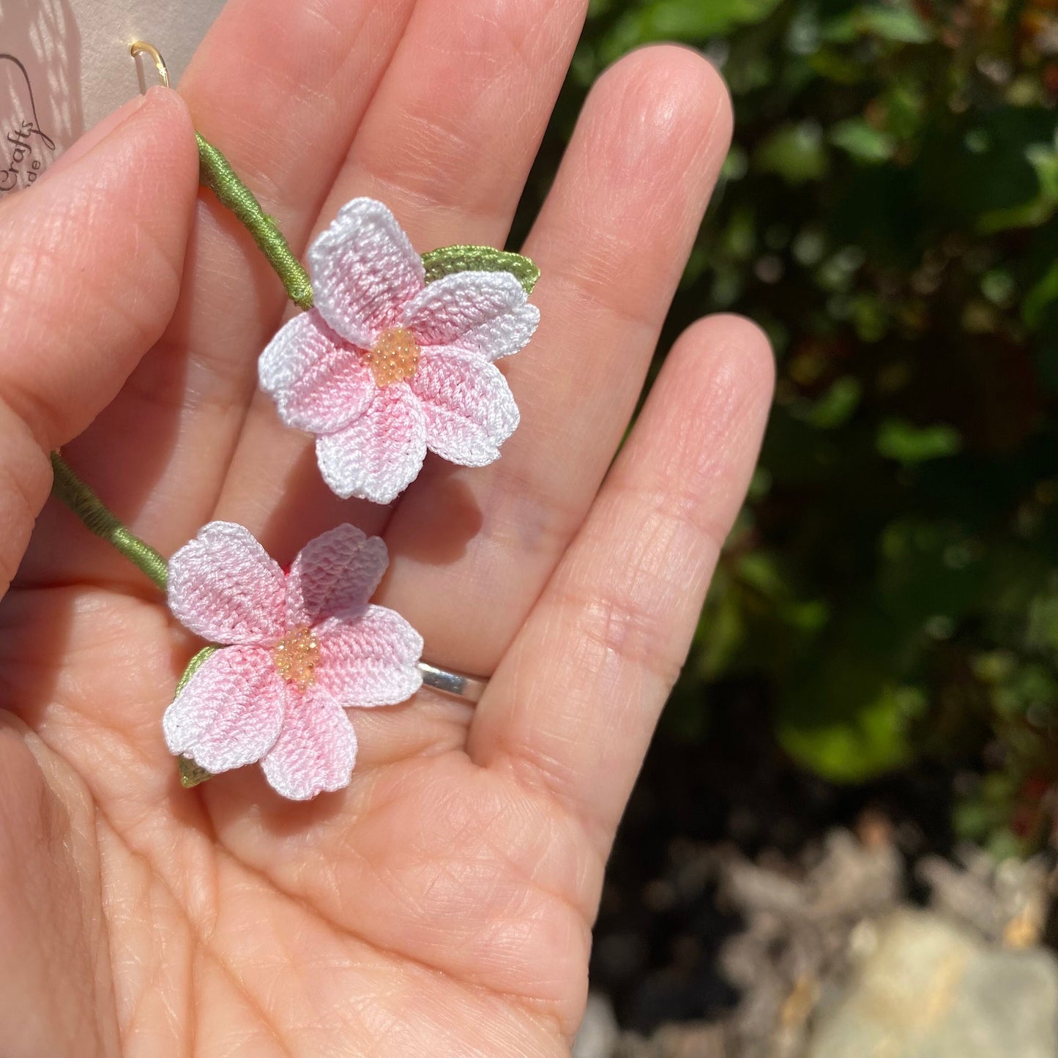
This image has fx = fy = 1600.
How wide does the hand have to open to take the pink petal at pixel x=364, y=271?

0.5 in

What would you say the width of the crocheted flower at pixel x=395, y=359 is?

1.2 in

I want to know how far the crocheted flower at pixel x=395, y=359 is from the camera.

6.9 in

how far is the green crochet stem at pixel x=255, y=221 from the crocheted flower at pixel x=395, y=359 in real life

0.8 in

For my lab report, what is the width of the green crochet leaf at pixel x=187, y=762?

0.4 in

